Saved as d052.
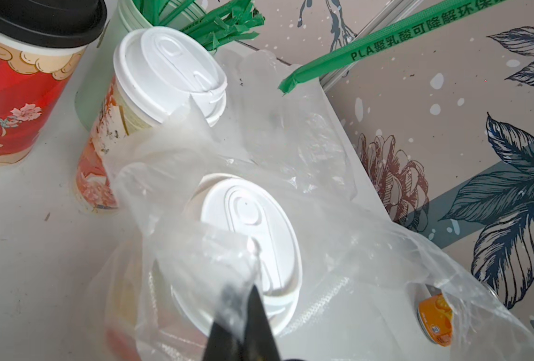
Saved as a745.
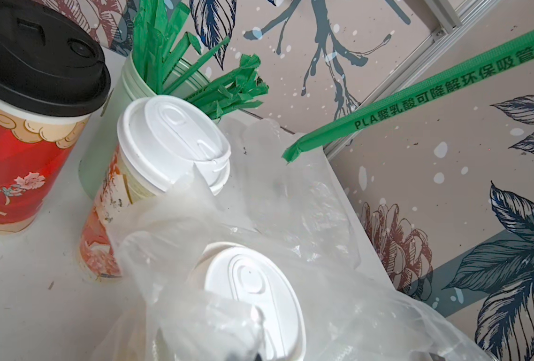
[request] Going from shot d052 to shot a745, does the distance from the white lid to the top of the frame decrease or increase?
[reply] increase
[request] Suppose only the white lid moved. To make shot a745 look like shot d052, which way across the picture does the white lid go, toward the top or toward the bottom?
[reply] toward the top
